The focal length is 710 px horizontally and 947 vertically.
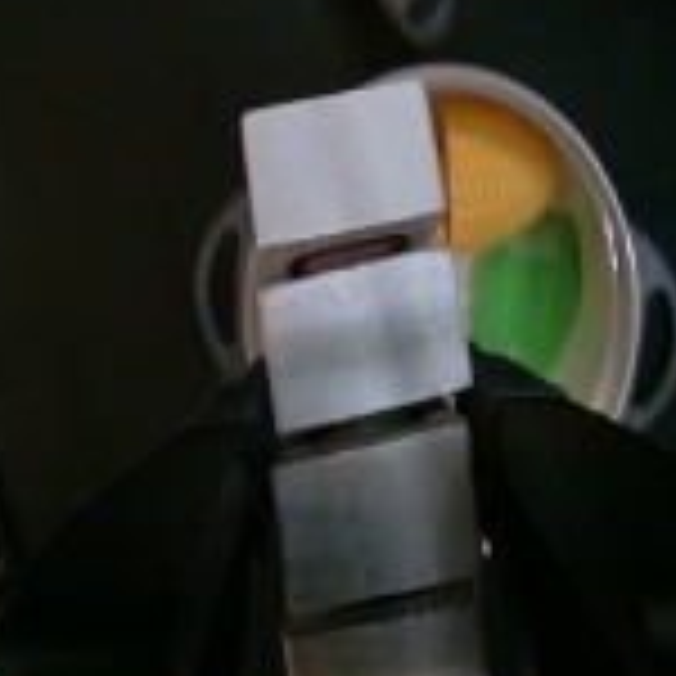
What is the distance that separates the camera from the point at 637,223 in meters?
0.263

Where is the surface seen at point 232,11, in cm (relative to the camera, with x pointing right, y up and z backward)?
(-4.0, 9.3, -26.5)

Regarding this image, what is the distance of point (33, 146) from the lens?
28.4cm

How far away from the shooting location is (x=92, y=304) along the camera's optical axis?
29.5cm

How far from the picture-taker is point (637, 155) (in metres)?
0.258

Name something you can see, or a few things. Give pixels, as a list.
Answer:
- small bowl (556, 268)

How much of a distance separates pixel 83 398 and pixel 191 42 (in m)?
0.122

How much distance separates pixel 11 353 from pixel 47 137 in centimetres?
7.3

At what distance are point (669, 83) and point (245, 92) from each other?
0.512 feet

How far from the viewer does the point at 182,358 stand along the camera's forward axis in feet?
0.966

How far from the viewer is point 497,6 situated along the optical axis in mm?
252

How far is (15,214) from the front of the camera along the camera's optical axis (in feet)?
0.953

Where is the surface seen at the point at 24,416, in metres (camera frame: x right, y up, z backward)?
(-0.137, -0.026, -0.309)

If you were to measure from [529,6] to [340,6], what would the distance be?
2.71 inches

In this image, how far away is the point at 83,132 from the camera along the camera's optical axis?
281mm
